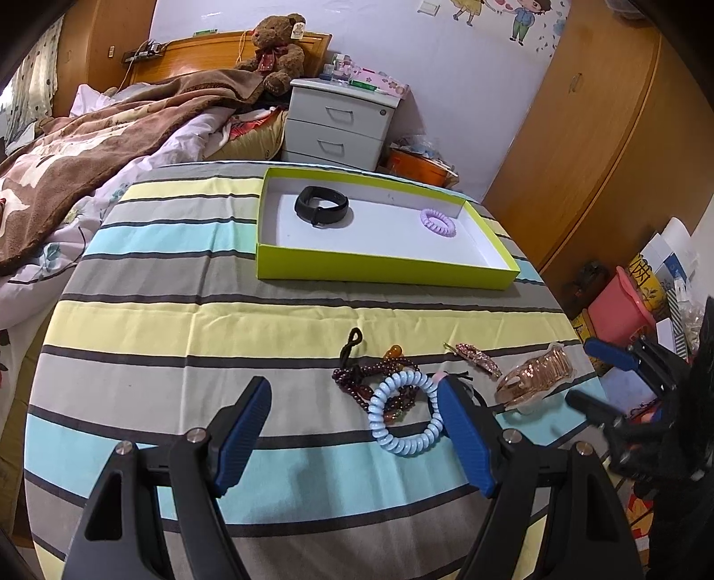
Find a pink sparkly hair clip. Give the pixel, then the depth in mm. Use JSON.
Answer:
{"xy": [477, 359], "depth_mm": 204}

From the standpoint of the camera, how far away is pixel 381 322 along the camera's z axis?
214 mm

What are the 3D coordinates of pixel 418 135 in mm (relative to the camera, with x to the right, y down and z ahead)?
(335, -880, 1179)

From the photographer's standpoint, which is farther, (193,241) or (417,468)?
(193,241)

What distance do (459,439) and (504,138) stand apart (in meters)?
1.560

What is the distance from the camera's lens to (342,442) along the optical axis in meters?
0.148

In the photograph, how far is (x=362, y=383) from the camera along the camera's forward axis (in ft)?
0.574

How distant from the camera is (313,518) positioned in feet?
0.375

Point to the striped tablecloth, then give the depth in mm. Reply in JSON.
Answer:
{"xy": [178, 321], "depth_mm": 166}

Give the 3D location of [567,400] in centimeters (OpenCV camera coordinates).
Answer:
(15.7, 6.9, 14.7)

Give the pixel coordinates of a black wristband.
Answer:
(321,206)

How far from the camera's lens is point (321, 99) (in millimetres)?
778

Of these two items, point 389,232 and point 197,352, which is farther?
point 389,232

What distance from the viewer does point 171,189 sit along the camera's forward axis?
0.262 metres

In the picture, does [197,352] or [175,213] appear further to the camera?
[175,213]

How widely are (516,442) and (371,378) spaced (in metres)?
0.118

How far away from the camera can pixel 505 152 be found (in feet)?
3.713

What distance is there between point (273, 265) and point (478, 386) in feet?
0.613

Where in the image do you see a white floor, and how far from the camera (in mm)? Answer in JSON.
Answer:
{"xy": [379, 232], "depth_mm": 289}

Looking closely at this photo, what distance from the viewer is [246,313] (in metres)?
0.186

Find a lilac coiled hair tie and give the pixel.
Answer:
(439, 219)

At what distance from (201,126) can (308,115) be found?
44.6cm
